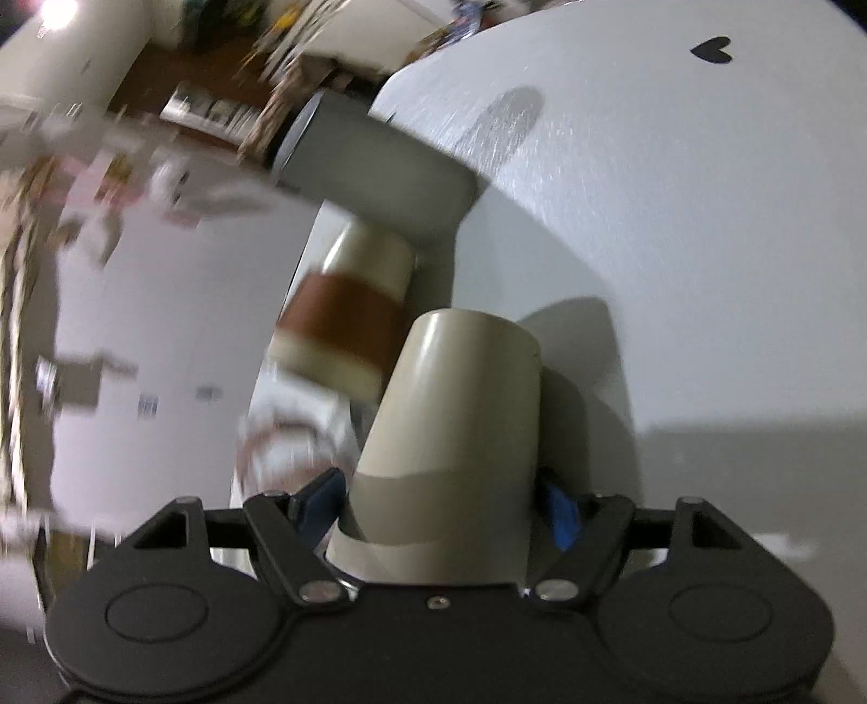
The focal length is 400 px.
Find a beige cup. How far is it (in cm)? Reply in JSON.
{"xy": [460, 434], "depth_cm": 11.1}
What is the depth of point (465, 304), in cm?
20.9
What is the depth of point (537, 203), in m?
0.184
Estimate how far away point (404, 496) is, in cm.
10.5
